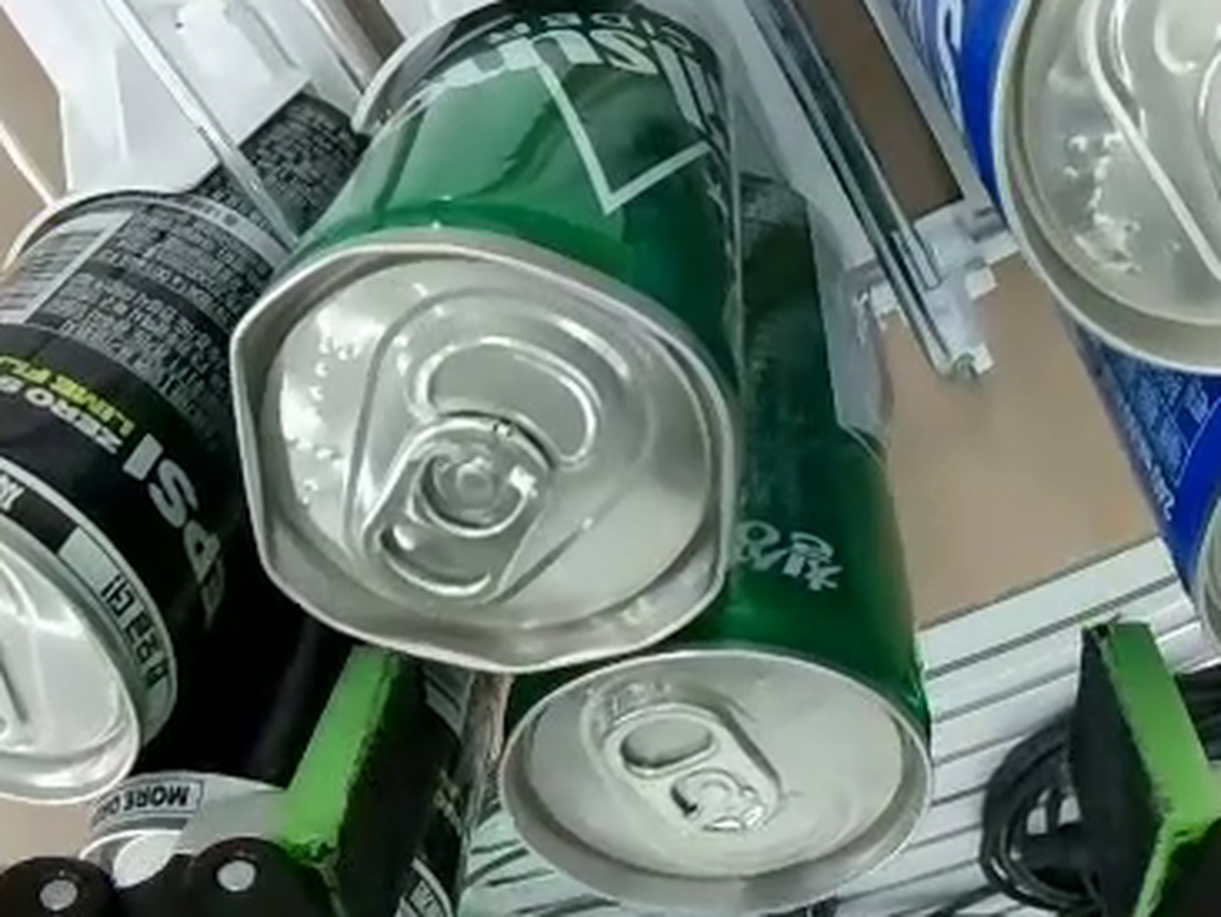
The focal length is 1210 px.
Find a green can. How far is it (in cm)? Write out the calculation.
Location: (488, 365)
Opposite edges: (238, 335), (735, 329)
Span in pixels = √((735 - 238)² + (335 - 329)²) = 497 px
Physical span ≈ 4.6 cm
Depth = focal length × physical span / span in pixels = 1210 × 4.6 / 497 = 11.2 cm
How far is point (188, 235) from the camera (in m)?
0.176
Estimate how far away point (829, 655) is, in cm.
12.3
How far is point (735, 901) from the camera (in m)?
0.142
